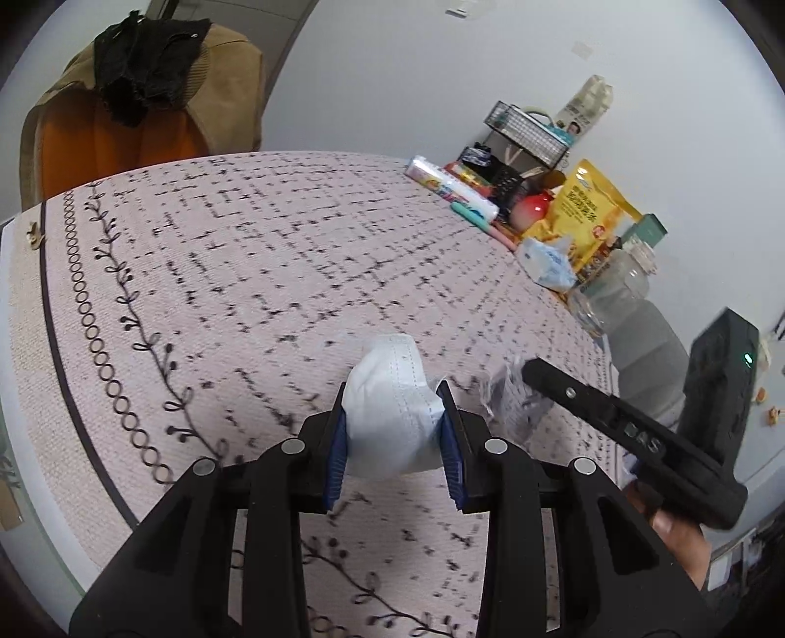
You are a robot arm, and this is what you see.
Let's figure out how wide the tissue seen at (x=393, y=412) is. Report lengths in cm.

3.5 cm

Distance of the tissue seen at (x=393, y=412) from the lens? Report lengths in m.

0.100 m

